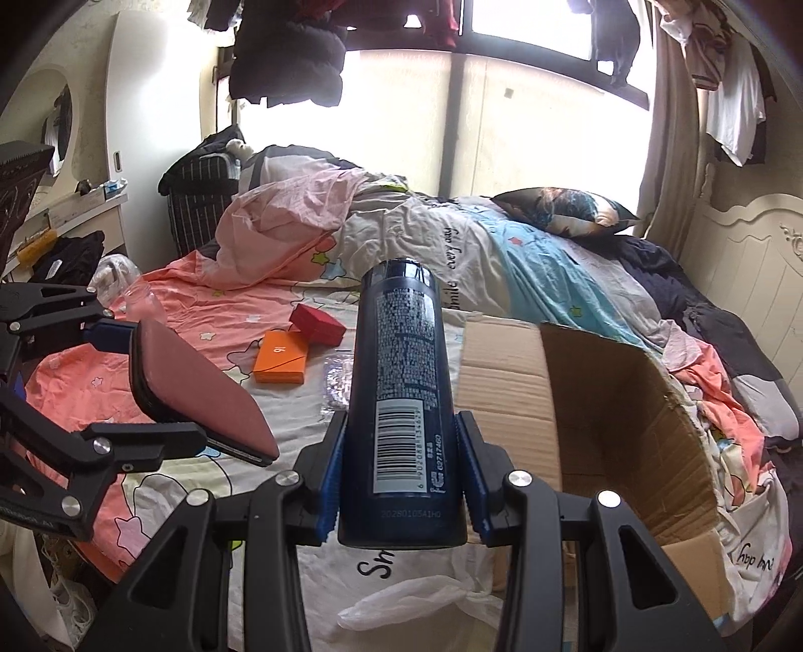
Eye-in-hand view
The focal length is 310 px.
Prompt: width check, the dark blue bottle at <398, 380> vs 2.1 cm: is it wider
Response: yes

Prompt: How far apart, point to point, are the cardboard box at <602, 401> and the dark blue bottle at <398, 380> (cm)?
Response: 37.4 cm

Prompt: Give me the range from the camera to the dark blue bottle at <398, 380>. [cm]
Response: 10.7 cm

